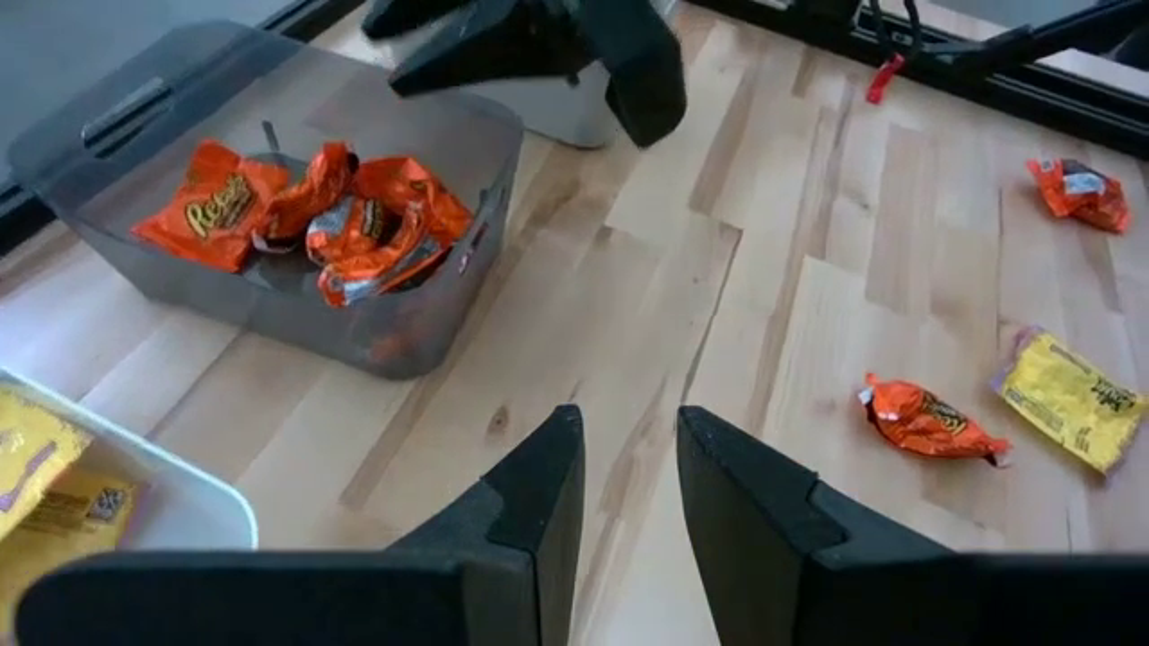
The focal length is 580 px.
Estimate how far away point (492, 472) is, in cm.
7.7
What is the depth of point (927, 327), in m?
0.367
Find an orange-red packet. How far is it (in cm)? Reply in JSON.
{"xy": [313, 196], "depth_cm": 31.7}
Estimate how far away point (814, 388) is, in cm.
33.0
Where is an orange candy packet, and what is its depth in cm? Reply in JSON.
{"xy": [920, 422], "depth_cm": 30.8}
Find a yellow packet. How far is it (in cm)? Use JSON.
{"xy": [1087, 411], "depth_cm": 34.0}
